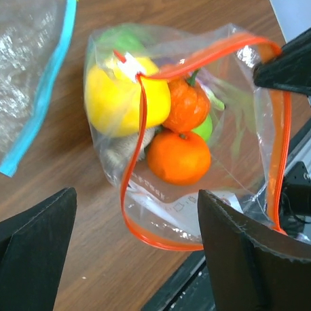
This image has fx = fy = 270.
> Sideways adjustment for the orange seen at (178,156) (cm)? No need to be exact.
4 right
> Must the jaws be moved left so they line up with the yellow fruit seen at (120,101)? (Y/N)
Y.
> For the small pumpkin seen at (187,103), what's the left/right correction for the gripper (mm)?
47 right
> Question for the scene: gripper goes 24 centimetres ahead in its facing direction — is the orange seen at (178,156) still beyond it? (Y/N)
N.
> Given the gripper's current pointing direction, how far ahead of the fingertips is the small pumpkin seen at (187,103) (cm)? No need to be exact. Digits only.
13
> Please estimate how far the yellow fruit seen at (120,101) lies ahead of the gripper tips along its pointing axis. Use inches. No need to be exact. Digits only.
4
